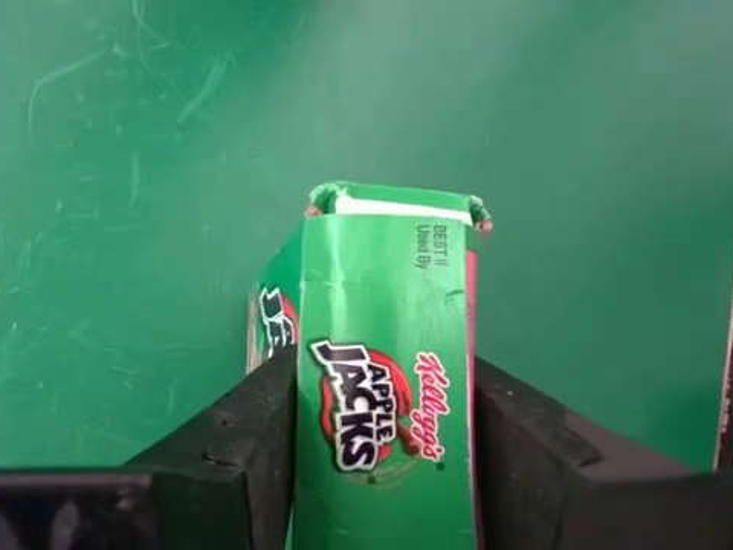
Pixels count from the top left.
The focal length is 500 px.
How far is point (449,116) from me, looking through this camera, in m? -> Estimated at 0.24 m.
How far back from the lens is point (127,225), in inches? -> Roughly 8 in from the viewpoint.
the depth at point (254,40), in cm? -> Its depth is about 23 cm.
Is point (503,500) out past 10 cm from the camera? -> no
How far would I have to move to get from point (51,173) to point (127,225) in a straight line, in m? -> About 0.04 m apart.
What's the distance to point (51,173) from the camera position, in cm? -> 19 cm from the camera.
